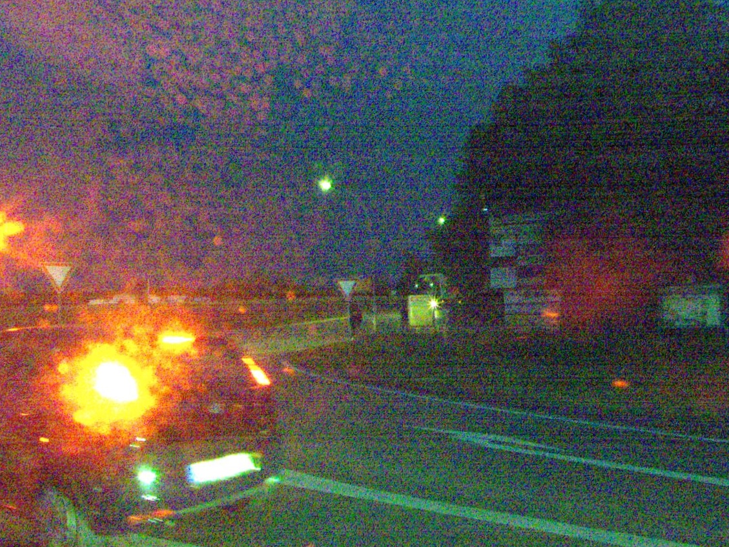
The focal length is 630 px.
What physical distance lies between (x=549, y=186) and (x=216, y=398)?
23.2 meters

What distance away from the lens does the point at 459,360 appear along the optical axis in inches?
781

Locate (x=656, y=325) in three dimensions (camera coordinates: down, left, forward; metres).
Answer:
(1.71, -10.15, 21.36)

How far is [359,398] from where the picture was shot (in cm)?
1214

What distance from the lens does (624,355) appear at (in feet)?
62.6

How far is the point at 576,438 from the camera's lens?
8025 millimetres

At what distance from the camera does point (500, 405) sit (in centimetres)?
1110

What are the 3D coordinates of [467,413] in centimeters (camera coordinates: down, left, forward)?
(220, -169, 1019)

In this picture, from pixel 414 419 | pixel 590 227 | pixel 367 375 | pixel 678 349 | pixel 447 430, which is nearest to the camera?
pixel 447 430

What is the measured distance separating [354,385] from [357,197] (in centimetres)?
1852

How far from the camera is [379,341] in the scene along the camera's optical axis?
25350 millimetres

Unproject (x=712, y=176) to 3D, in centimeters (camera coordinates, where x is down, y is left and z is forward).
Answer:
(-323, -1210, 2158)

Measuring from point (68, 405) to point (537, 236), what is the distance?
24.4 m

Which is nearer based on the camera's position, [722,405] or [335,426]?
[335,426]

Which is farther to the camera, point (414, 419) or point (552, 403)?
point (552, 403)

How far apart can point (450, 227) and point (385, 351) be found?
34.5 ft

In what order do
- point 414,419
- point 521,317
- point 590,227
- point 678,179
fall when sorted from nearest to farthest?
point 414,419, point 678,179, point 590,227, point 521,317

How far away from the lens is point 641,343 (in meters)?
19.5

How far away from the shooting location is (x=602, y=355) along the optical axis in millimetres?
19216

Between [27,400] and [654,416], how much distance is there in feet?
27.3

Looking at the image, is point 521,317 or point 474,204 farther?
point 474,204

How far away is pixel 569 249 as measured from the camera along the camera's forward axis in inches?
873

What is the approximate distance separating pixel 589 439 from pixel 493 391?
412 centimetres
